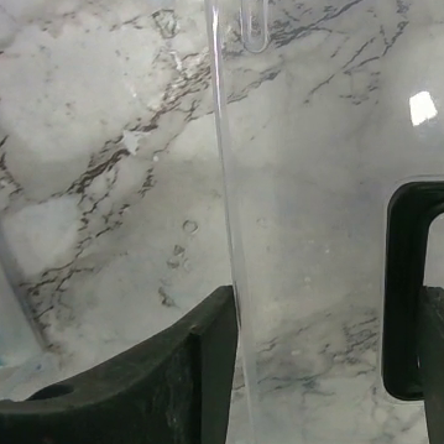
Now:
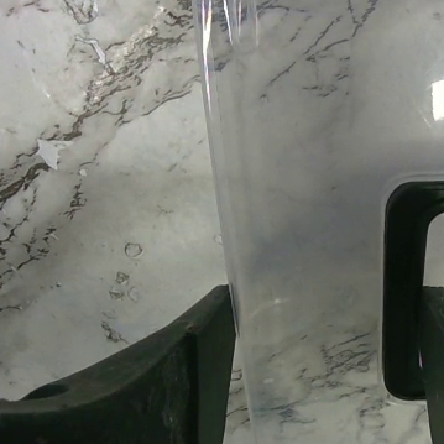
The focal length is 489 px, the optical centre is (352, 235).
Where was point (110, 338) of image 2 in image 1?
[164, 302]
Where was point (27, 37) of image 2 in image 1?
[124, 48]
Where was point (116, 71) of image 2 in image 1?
[189, 76]
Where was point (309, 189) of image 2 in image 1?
[340, 183]
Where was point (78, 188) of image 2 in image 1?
[150, 171]
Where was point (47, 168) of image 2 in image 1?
[128, 154]
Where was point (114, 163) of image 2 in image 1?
[181, 152]
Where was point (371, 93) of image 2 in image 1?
[397, 103]
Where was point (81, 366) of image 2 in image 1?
[138, 326]
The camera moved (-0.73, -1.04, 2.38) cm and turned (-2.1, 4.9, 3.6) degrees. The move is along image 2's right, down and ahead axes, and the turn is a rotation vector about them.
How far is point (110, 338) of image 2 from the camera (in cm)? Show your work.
Match in image 1: (164, 302)
Lens distortion: small
Without the rotation = (164, 302) rotated by (2.1, -4.9, -3.6) degrees = (120, 299)
Shift in y = 299 − 338 = -39 px
Pixels from centre = 299 − 235 = 64 px
Depth = (focal length × move down − pixels from centre × move ahead) / shift = (489 × (-1.04) − 64 × 2.38) / (-39) = (-508.56 − 152.32) / (-39) = -660.88 / (-39) = 16.9 cm
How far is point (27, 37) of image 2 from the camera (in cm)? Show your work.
Match in image 1: (124, 48)
Lens distortion: too large to triangulate
Depth ≈ 12.8 cm
